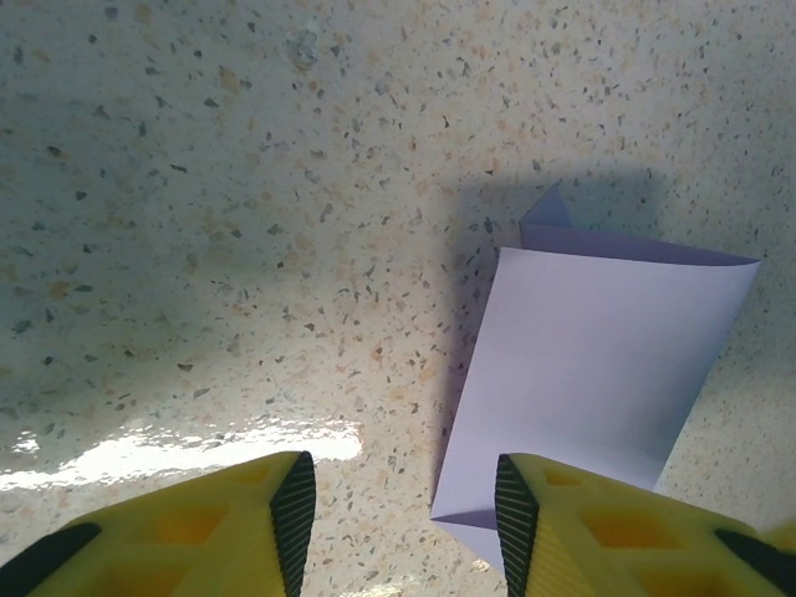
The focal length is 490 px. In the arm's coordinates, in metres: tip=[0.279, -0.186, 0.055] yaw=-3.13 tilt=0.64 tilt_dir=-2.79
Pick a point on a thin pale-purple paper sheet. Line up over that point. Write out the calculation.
Thin pale-purple paper sheet: at (606, 326)
Going straight down, the gripper lands at: (308, 389)
Gap right in the picture ≈ 0.088 m
Gap up in the picture ≈ 0.008 m
Picture right, in the arm's axes = (cos(yaw), sin(yaw)) = (cos(-3.13), sin(-3.13)) = (-1.000, -0.012)
Picture up, in the arm's axes = (-sin(yaw), cos(yaw)) = (0.012, -1.000)
Move = gap right · picture right + gap up · picture up = 0.088 · (-1.000, -0.012) + 0.008 · (0.012, -1.000) = (-0.088, -0.009) m
New position = tip + move = (0.279, -0.186) + (-0.088, -0.009) = (0.191, -0.195) m
Length of the move = √((-0.088)² + (-0.009)²) = 0.088 m
Lined up to begin with (within 0.02 m)? 0.088 ≥ 0.02, so no
